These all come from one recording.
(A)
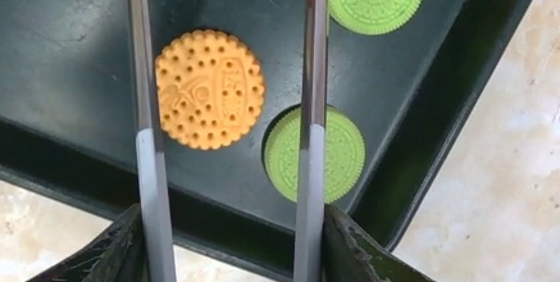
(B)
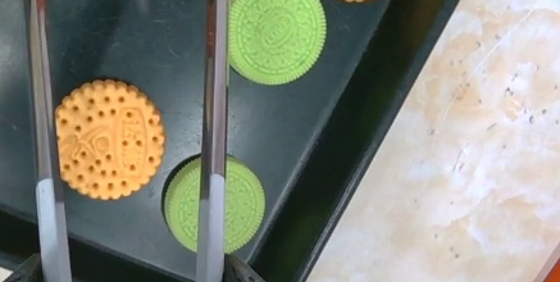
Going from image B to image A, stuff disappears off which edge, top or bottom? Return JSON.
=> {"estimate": "top"}
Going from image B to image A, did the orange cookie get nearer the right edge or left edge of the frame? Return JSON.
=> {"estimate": "right edge"}
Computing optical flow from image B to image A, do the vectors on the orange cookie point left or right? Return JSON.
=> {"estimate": "right"}
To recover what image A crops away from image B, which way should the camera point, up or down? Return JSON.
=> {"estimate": "up"}
